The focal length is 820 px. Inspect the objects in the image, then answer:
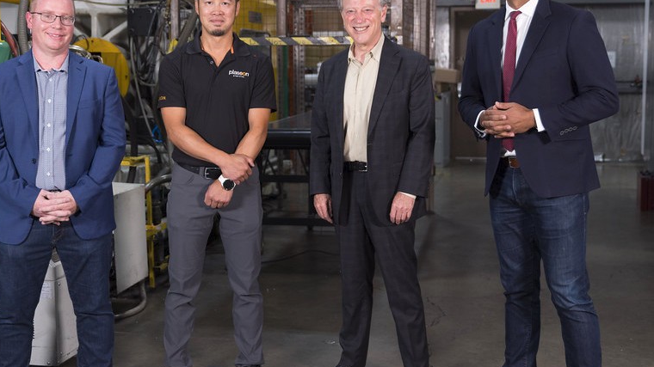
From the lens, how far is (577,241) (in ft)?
8.73

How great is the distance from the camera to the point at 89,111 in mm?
2810

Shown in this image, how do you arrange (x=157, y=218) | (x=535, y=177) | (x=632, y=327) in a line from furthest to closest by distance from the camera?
(x=157, y=218) > (x=632, y=327) > (x=535, y=177)

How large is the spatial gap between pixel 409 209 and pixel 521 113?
554 millimetres

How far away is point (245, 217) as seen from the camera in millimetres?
3110

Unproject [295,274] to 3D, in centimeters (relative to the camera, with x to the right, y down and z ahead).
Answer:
(-20, 58, 520)

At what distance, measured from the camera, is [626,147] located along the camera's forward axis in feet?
36.6

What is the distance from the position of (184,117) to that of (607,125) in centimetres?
920

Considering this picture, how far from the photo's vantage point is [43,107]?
109 inches

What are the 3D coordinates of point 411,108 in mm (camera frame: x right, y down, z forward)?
(302, -267, 2932)

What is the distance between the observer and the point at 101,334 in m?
2.96

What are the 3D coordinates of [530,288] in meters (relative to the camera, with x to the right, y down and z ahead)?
(0.71, 0.37, 2.89)

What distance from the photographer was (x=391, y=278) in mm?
3014

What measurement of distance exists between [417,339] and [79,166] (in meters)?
1.36

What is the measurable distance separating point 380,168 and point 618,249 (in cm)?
350

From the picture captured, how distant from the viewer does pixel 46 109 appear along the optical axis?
2.77 m

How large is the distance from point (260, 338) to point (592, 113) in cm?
150

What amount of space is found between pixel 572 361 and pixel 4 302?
75.8 inches

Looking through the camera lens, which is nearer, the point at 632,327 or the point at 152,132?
the point at 632,327

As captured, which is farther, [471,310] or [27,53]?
[471,310]

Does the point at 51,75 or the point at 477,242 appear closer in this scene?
the point at 51,75

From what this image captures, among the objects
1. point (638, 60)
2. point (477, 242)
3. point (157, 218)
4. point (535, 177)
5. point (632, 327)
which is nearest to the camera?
point (535, 177)

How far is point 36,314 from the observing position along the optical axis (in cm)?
336
